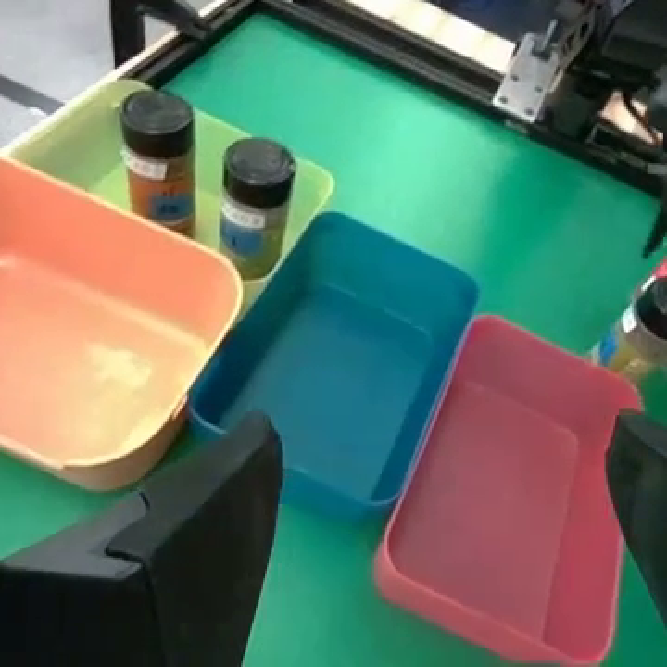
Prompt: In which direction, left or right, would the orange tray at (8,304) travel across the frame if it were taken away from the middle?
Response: left

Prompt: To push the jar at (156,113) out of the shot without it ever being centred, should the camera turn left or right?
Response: right

